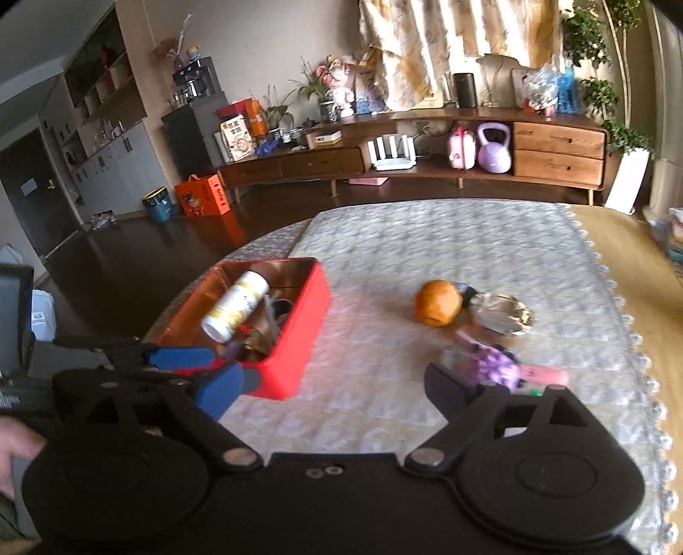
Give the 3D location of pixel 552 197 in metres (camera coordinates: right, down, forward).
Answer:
(1.227, -0.536, 1.438)

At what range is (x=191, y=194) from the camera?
2.300 m

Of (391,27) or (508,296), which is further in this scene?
(391,27)

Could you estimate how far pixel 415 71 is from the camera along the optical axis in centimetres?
143.2

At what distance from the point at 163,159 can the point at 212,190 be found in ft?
2.737

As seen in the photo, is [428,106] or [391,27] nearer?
[391,27]

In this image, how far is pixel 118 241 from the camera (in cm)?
277.8

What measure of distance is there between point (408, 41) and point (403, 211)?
4.743 ft

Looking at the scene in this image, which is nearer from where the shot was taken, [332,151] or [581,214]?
[581,214]

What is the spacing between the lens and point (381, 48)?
4.387ft

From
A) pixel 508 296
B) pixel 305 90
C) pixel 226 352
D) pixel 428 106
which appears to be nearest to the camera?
pixel 508 296

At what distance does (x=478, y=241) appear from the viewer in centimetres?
48.3

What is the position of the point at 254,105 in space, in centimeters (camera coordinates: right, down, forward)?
(-60.2, -139.2, 203.0)

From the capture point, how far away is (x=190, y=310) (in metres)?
0.429

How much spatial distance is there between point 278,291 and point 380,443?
264 millimetres

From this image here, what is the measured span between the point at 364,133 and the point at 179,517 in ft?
6.507

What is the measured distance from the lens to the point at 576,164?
1166 mm

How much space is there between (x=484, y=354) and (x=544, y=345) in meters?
0.105

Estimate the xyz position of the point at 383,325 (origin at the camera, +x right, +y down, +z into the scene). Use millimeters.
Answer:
(60, 42, 394)

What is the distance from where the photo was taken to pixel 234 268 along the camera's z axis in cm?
48.3

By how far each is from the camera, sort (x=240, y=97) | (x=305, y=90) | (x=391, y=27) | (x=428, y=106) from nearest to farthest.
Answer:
1. (x=391, y=27)
2. (x=428, y=106)
3. (x=305, y=90)
4. (x=240, y=97)

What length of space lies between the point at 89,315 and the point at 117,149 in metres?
1.958

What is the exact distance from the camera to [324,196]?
2.079 m
